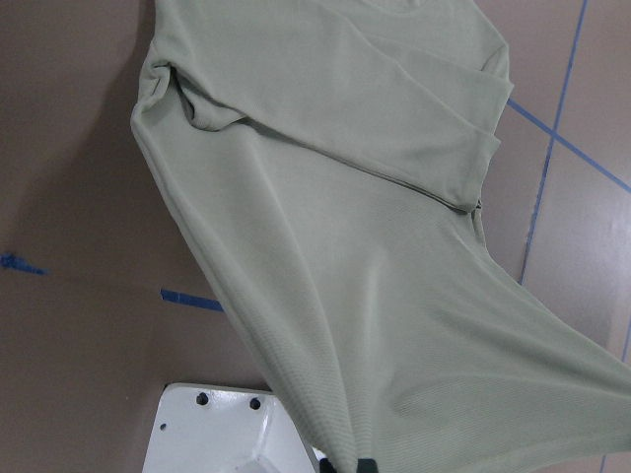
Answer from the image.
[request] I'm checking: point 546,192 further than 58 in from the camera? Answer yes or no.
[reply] No
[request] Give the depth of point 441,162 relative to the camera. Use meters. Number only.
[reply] 0.579
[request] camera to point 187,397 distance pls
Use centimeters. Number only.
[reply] 45.0
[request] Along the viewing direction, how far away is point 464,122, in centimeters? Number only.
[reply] 60.1
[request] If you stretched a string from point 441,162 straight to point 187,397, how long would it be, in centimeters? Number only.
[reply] 40.1
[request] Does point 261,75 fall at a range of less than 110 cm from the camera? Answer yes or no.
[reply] Yes
